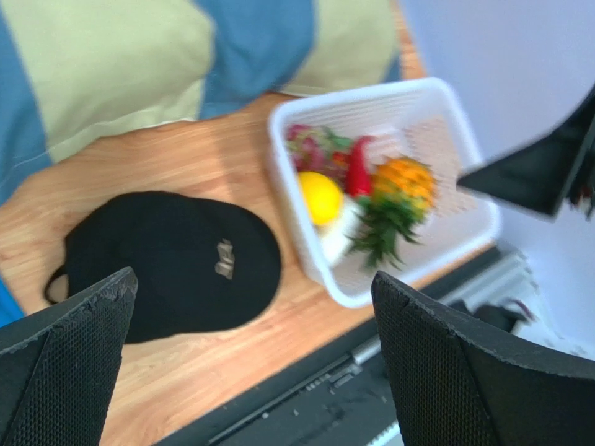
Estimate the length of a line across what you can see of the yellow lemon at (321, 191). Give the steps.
True size ~ 6.7 cm
Opposite edges: (315, 172), (331, 220)
Size in pixels = sqrt((331 - 315)**2 + (220 - 172)**2) = 51 px
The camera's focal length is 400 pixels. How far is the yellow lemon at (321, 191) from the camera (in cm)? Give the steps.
Depth = focal length * true size / size in pixels = 400 * 6.7 / 51 = 52.5 cm
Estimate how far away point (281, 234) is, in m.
0.571
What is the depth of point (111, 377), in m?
0.125
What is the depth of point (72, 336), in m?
0.097
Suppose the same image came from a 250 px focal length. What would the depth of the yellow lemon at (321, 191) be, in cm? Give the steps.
Depth = focal length * true size / size in pixels = 250 * 6.7 / 51 = 32.8 cm
